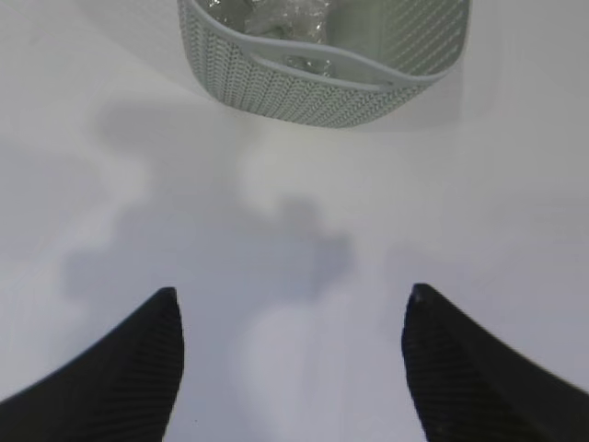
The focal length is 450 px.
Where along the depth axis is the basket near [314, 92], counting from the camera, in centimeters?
Estimated at 23.4 centimeters.
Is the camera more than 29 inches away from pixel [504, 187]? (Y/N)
N
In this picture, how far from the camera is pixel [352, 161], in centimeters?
30.0 centimeters from the camera.
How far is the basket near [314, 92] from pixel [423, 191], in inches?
~4.6 inches
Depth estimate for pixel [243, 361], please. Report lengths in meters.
I'd estimate 0.247 meters.
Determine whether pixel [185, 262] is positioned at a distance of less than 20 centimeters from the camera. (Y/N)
N
